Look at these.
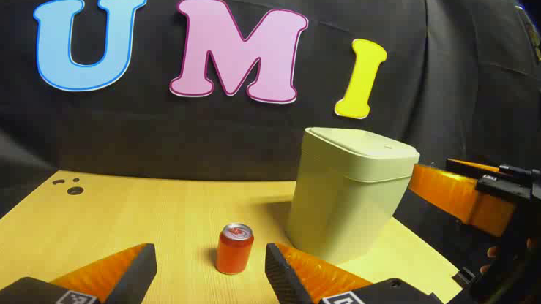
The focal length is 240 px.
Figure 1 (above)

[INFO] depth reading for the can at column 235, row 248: 371 mm
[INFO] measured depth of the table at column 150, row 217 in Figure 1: 517 mm
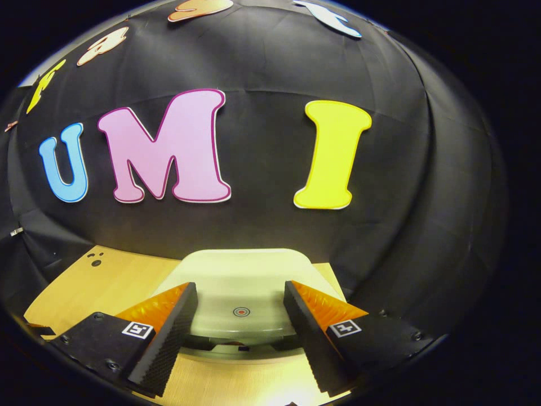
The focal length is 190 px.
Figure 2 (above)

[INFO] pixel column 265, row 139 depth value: 360 mm
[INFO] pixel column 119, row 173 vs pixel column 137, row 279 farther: pixel column 137, row 279
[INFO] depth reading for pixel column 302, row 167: 398 mm
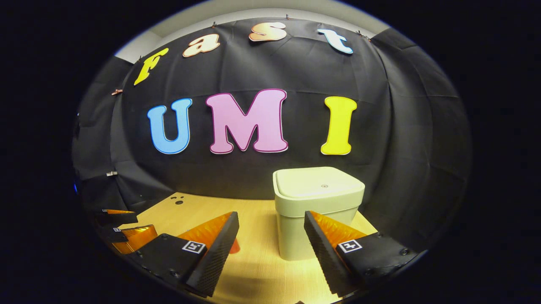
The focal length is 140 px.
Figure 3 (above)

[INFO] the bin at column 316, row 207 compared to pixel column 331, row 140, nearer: the bin at column 316, row 207
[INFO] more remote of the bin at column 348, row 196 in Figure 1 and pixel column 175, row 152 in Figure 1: pixel column 175, row 152 in Figure 1
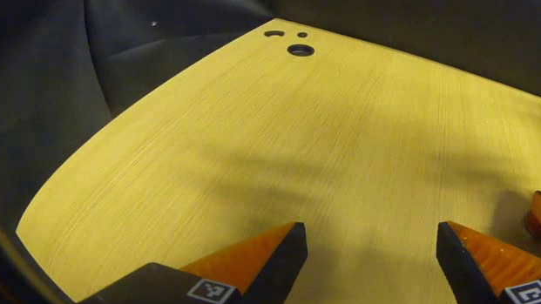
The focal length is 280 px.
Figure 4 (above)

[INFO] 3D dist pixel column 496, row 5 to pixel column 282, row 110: 436 mm
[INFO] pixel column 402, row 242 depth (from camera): 253 mm
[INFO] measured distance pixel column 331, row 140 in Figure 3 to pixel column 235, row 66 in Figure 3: 579 mm
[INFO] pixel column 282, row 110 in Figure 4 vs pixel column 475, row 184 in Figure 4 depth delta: 114 mm
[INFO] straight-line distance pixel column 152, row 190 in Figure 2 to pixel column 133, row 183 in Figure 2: 66 mm
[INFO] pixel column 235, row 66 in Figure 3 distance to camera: 460 mm
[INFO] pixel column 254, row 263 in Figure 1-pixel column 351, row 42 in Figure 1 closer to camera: pixel column 254, row 263 in Figure 1
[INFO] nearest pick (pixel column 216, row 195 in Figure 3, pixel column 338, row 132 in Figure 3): pixel column 338, row 132 in Figure 3
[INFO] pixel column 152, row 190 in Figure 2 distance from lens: 394 mm
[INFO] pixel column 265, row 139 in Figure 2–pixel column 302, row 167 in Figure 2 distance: 107 mm
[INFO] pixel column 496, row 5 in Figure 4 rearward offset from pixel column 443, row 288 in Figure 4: 94 mm
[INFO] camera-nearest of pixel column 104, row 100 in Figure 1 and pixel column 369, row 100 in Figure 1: pixel column 104, row 100 in Figure 1
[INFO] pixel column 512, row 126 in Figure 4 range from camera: 364 mm
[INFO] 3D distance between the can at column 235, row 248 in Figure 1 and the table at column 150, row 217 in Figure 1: 283 mm
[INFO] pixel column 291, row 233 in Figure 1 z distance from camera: 546 mm
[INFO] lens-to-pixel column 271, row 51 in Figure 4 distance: 533 mm
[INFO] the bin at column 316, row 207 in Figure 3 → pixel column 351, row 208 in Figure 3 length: 97 mm
